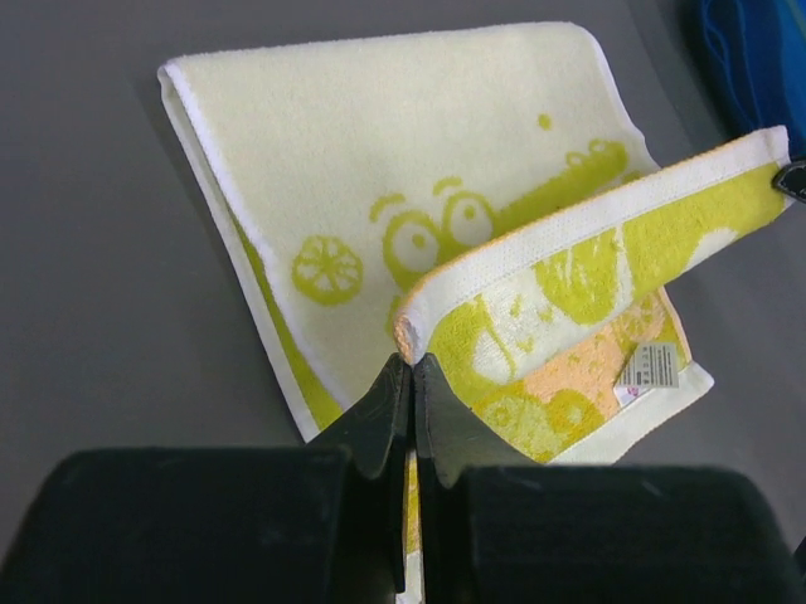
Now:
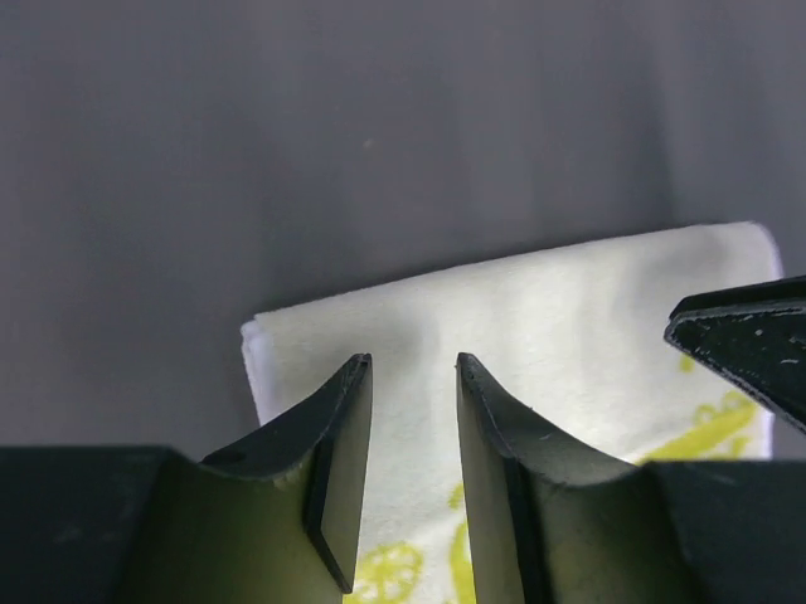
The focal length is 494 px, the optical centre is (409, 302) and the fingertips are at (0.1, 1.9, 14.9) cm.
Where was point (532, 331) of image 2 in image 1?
[401, 89]
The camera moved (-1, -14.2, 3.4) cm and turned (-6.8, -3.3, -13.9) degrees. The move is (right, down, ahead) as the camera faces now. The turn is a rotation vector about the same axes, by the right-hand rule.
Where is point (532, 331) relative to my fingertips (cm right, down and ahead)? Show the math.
In image 1: (401, 89)
Lens distortion: small
Without the rotation = (401, 89) rotated by (6.8, 3.3, 13.9) degrees = (492, 23)
Parallax in y = 23 - 331 = -308 px
Pixels from centre = 23 - 302 = -279 px
Depth = (focal length · move down - pixels from centre · move ahead) / parallax = (494 · (-14.2) - (-279) · 3.4) / (-308) = (-7014.8 - (-948.6)) / (-308) = -6066.2 / (-308) = 19.7 cm
Right of the camera = (x - centre x) · depth / focal length = (532 - 409) · 19.7 / 494 = 4.9 cm
Down from the camera = (y - centre y) · depth / focal length = (331 - 302) · 19.7 / 494 = 1.2 cm
Offset = (right, down, depth) - fingertips = (4.9, 1.2, 19.7) - (0.1, 1.9, 14.9) = (4.8, -0.7, 4.8) cm
Would closing now pinch that exact spot? no
